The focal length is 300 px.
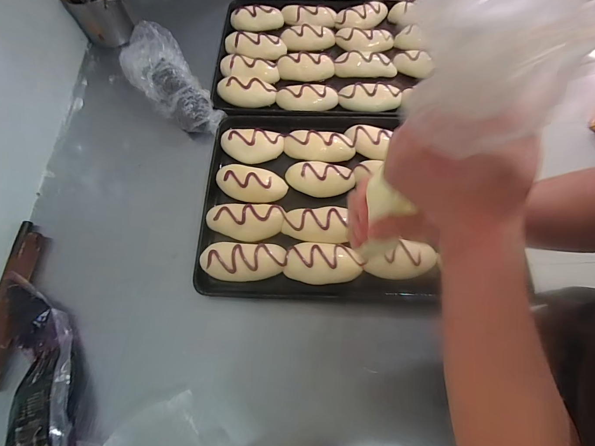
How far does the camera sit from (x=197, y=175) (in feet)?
2.270

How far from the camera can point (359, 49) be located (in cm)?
76.6

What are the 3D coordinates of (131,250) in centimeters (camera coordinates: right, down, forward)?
(-36.1, 5.9, 66.8)

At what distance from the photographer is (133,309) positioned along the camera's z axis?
24.56 inches

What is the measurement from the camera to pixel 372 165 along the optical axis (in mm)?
628

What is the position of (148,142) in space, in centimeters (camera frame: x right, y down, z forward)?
(-35.1, -19.2, 72.5)

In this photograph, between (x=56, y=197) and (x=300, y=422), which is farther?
(x=56, y=197)

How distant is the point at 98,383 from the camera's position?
20.70 inches

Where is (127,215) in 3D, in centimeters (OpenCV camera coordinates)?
(-37.8, -1.8, 68.4)

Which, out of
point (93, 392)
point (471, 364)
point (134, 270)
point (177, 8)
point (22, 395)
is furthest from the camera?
point (177, 8)

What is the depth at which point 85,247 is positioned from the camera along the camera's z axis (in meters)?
0.644

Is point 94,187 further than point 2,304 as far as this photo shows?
Yes

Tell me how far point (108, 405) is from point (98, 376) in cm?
5.4

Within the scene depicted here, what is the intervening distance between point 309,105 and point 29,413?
73.0 centimetres

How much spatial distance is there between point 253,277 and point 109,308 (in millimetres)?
306

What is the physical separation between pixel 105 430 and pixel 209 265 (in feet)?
0.958

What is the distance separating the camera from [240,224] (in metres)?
0.568

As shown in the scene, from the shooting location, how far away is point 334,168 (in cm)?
61.7

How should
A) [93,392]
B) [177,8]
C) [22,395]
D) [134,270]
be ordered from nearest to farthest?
[22,395] → [93,392] → [134,270] → [177,8]

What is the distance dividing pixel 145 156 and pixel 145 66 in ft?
0.651

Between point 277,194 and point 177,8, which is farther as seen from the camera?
point 177,8

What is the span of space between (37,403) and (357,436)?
487 millimetres

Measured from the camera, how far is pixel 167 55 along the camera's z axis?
0.708m
